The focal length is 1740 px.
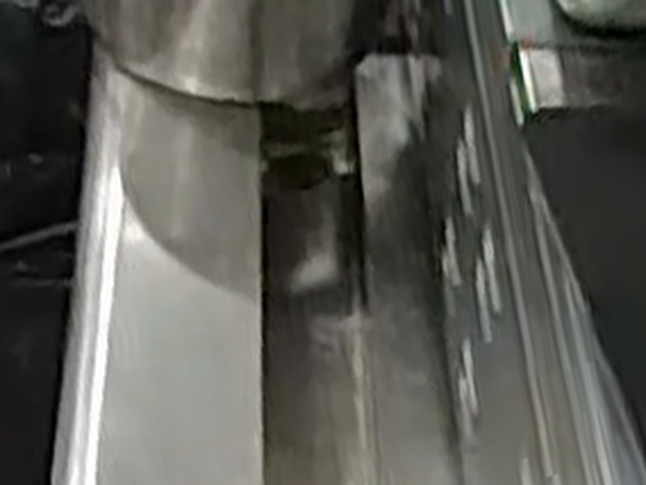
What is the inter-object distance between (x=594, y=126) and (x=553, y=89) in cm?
8.1

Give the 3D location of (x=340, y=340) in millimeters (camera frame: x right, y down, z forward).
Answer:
(8, 48, 859)

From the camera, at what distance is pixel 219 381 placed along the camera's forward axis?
2.321 ft

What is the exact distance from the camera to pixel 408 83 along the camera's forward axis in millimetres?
917

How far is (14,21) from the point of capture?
1005mm

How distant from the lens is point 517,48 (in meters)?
0.623

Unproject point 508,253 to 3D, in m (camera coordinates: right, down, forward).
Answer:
(0.068, 0.004, 0.644)

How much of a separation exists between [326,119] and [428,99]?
0.186 feet

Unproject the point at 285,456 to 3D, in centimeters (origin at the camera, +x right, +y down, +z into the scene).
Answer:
(-1.8, 10.0, 81.7)

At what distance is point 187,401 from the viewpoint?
27.80 inches

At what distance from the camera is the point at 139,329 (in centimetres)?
73.2

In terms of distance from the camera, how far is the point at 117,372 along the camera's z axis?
28.37 inches

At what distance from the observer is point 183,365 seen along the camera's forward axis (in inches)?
28.36

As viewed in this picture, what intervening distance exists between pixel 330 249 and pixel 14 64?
0.226m

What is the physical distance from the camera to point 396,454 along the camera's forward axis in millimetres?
763
